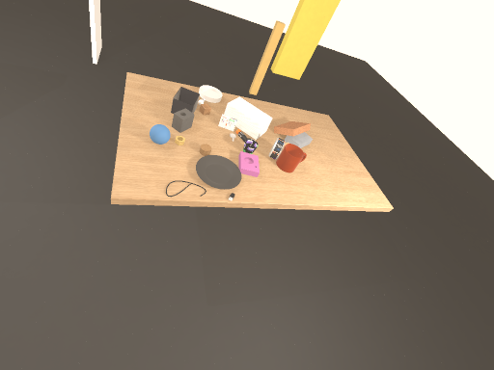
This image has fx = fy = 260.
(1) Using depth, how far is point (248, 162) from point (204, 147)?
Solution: 17.1 cm
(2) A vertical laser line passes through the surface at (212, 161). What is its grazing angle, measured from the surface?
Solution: 73 degrees
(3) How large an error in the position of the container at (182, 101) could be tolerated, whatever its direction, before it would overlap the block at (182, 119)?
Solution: 2.5 cm
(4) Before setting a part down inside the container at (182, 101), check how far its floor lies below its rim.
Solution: 6.3 cm
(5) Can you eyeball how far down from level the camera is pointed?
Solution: 43 degrees
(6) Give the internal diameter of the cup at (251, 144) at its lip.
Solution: 5.0 cm
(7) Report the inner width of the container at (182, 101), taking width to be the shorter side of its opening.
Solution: 7.8 cm
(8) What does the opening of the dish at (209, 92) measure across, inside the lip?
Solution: 10.6 cm
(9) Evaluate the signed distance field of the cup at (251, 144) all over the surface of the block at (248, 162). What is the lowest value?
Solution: 1.2 cm
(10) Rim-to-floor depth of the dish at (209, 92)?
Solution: 1.8 cm
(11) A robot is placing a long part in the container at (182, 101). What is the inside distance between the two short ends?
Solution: 10.4 cm
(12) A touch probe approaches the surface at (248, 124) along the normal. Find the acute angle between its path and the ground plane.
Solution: 1 degree
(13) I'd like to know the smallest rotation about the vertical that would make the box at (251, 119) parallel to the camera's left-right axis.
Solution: 30 degrees
